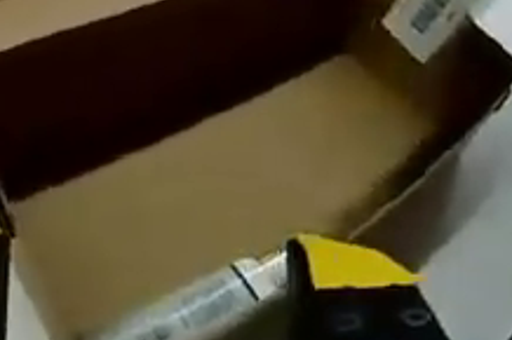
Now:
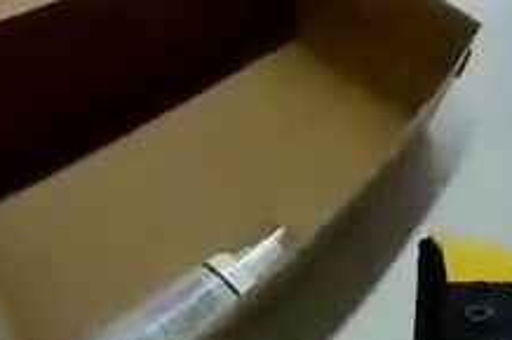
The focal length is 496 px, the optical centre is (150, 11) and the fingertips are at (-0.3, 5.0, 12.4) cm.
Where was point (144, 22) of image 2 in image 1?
[208, 28]
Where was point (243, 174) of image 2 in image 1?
[280, 183]
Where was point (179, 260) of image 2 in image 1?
[209, 259]
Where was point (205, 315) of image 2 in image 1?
[223, 312]
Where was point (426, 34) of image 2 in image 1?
[471, 69]
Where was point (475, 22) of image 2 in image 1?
out of view
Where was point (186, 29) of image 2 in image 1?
[246, 37]
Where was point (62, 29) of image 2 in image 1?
[130, 34]
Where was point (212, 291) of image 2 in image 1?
[233, 291]
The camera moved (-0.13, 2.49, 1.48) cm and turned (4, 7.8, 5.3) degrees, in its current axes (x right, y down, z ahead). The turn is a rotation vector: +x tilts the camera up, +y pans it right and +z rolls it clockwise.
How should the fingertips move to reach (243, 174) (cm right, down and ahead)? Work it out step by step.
Match in image 1: (280, 183)
Lens distortion: too large to triangulate
Estimated depth ≈ 26.2 cm
Right of the camera ≈ 5.2 cm
Down from the camera ≈ 9.1 cm
Offset = (right, down, depth) − fingertips = (5.2, 9.1, 26.2) − (-0.3, 5.0, 12.4) = (5.5, 4.1, 13.8) cm
Between the fingers? no
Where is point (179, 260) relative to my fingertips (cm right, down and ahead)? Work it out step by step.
Match in image 1: (209, 259)
Lens distortion: too large to triangulate
Estimated depth ≈ 21.5 cm
Right of the camera ≈ 1.4 cm
Down from the camera ≈ 11.9 cm
Offset = (right, down, depth) − fingertips = (1.4, 11.9, 21.5) − (-0.3, 5.0, 12.4) = (1.7, 6.9, 9.1) cm
Between the fingers? no
